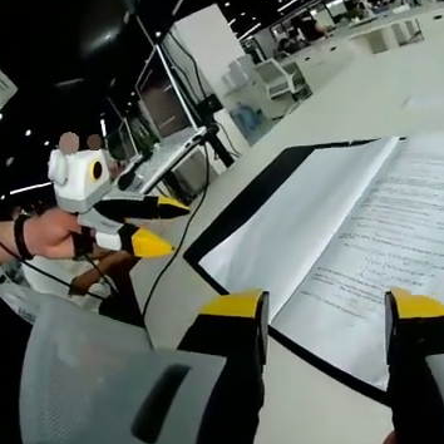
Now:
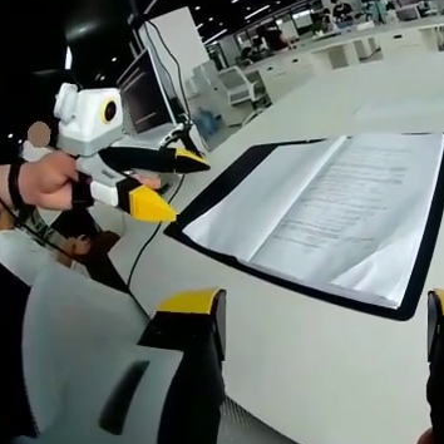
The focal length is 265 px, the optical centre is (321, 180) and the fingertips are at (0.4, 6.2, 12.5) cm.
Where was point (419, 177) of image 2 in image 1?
out of view
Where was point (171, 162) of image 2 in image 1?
[155, 209]
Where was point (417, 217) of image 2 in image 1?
out of view
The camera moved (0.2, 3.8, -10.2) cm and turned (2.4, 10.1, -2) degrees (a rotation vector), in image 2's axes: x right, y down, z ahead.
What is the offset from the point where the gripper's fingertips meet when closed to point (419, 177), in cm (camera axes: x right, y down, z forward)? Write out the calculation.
In image 1: out of view, so can't triangulate
Depth ≈ 32.9 cm
Right of the camera ≈ 12.8 cm
Down from the camera ≈ -0.3 cm
From the fingertips = (right, down, depth) − fingertips = (12.8, -0.3, 32.9) − (0.4, 6.2, 12.5) = (12.4, -6.5, 20.4) cm
If I closed now, would that point be between the fingertips? no
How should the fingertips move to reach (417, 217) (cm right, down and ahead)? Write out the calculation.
In image 1: out of view, so can't triangulate
Depth ≈ 26.9 cm
Right of the camera ≈ 10.2 cm
Down from the camera ≈ 4.0 cm
From the fingertips = (right, down, depth) − fingertips = (10.2, 4.0, 26.9) − (0.4, 6.2, 12.5) = (9.8, -2.2, 14.4) cm
If I closed now, would that point be between the fingertips? no
